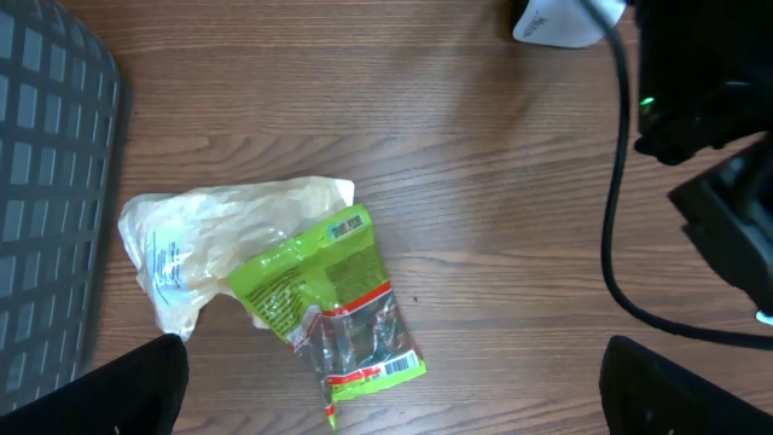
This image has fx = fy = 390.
- hand lateral shift for the green packet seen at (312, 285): Left by 7 cm
- the green packet approach depth from the jaw tips: 23 cm
